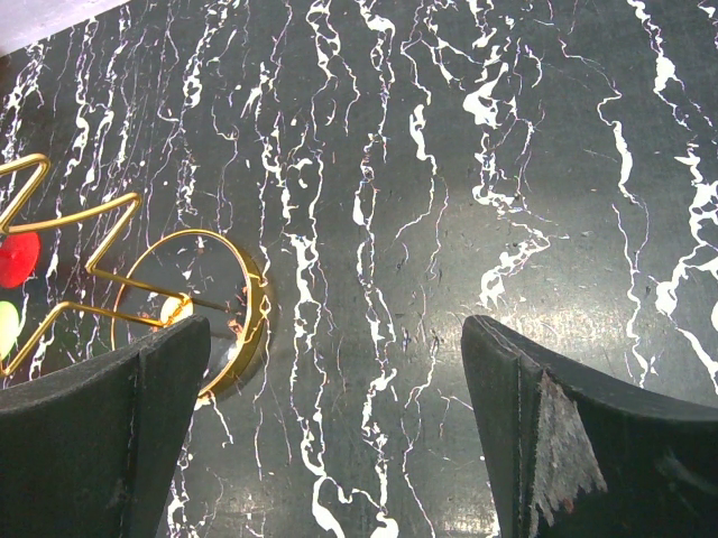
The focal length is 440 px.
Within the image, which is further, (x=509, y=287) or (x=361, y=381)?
(x=361, y=381)

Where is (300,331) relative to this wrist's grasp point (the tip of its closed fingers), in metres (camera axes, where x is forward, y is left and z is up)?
(0.211, 0.041, -0.030)

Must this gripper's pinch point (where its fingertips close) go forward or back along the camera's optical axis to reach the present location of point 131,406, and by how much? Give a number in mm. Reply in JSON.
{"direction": "back", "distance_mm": 54}

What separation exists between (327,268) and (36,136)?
0.479 metres

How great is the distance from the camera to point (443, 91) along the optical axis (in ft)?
1.211

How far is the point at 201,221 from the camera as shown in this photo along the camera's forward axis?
0.429m

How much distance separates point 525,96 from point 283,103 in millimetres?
224

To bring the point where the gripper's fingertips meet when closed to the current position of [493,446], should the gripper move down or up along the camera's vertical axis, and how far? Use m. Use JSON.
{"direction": "down", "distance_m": 0.030}

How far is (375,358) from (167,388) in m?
0.229

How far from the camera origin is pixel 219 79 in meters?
0.472

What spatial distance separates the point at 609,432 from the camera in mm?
65

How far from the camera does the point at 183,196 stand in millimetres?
446

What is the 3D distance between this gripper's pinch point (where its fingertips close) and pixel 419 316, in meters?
0.187

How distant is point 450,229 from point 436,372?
0.108 m

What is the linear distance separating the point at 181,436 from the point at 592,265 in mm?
273

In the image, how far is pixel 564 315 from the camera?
0.960 ft

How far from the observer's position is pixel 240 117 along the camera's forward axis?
1.463ft

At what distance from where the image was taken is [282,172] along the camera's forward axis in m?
0.409

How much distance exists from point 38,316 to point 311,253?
0.336 meters

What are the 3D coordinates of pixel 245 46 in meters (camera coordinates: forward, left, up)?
(0.471, 0.123, 0.244)

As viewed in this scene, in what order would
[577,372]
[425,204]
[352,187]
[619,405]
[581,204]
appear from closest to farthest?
[619,405], [577,372], [581,204], [425,204], [352,187]

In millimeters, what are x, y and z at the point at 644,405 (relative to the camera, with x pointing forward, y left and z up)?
(68, -44, -20)

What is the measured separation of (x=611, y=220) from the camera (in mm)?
297

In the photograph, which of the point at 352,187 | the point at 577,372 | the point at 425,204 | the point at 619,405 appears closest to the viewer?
the point at 619,405

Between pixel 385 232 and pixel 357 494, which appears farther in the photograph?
pixel 385 232

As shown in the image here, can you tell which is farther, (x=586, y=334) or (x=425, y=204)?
(x=425, y=204)

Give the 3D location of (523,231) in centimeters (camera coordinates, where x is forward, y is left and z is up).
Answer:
(31.6, -11.7, 3.0)
